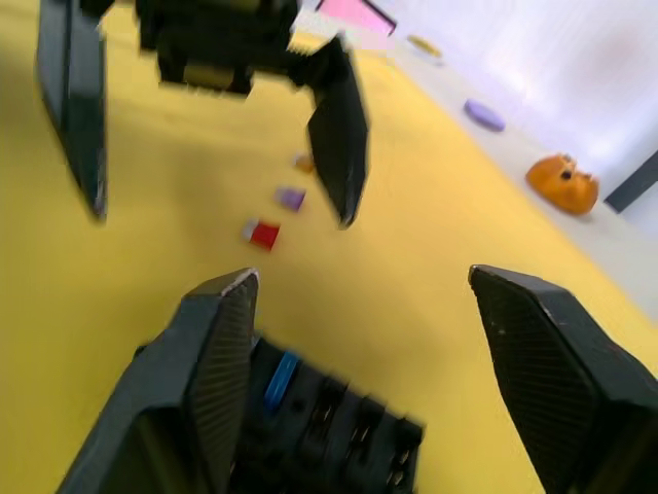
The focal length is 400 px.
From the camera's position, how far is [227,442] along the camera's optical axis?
0.241 ft

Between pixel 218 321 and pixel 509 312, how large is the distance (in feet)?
0.20

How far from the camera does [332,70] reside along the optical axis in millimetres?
174

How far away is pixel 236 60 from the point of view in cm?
16.8

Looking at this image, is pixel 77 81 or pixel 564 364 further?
pixel 77 81

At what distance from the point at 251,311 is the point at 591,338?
3.07 inches

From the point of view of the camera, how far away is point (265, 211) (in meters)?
0.25

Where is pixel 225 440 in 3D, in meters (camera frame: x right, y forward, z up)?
(-0.019, 0.073, -0.036)

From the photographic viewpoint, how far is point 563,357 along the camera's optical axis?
0.07 meters

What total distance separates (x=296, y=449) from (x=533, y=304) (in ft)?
0.27

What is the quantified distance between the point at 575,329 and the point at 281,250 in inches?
7.02

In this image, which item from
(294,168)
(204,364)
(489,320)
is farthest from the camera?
(294,168)

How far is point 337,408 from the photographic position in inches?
5.11

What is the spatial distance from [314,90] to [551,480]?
0.17 meters

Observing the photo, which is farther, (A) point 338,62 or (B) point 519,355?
(A) point 338,62

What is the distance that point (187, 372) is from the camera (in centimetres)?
6.1

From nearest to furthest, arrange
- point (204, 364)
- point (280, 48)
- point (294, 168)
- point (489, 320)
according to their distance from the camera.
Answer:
point (204, 364) → point (489, 320) → point (280, 48) → point (294, 168)

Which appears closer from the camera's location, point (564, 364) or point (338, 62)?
point (564, 364)

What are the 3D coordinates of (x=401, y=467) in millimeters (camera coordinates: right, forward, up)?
(23, 126, -71)

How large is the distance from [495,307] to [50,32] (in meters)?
0.14

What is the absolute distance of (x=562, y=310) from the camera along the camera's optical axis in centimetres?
7.2

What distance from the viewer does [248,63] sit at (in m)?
0.17

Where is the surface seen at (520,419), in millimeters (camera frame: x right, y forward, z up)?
(38, 79, -35)
